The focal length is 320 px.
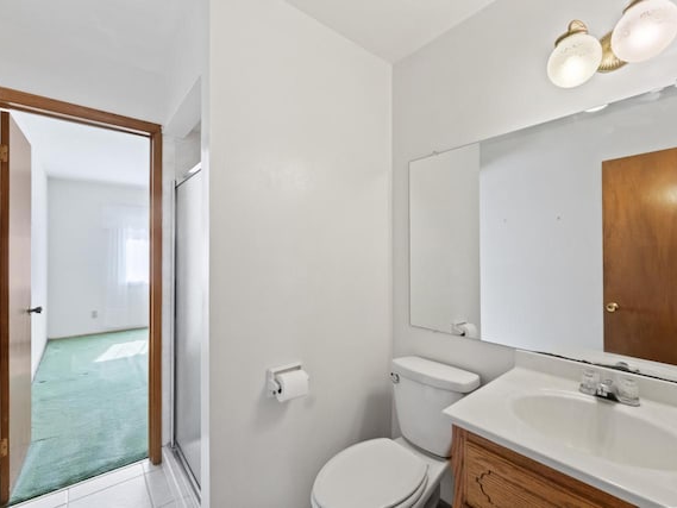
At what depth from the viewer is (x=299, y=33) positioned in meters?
1.48

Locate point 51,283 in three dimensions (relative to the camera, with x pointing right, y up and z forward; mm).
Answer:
(-4163, -433, 4872)

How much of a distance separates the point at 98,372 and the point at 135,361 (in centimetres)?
42

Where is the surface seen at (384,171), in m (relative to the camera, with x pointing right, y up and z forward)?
(0.27, 0.48, 1.83)

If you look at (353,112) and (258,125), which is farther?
(353,112)

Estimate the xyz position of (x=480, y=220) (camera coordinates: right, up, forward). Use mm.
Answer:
(656, 154, 1431)

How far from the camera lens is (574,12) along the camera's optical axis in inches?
44.2

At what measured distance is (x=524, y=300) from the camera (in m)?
1.29

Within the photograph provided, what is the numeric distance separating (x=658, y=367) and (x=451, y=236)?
0.87m

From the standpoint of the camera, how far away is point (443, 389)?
1.33 meters

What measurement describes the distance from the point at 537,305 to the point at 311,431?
115cm

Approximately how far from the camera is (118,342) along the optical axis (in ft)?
16.0

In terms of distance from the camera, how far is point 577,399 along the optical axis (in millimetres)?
998

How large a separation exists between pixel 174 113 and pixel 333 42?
988 millimetres

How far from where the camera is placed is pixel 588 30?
109 centimetres

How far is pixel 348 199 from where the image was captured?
5.46ft

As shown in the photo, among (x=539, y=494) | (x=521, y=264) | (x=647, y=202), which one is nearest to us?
(x=539, y=494)

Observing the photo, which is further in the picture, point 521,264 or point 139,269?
point 139,269

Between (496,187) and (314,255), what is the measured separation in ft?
2.90

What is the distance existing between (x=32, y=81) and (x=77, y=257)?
4.24 meters

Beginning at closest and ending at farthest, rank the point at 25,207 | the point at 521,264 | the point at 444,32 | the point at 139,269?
the point at 521,264 < the point at 444,32 < the point at 25,207 < the point at 139,269

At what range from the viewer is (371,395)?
1749 millimetres

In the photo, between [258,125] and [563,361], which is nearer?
[563,361]
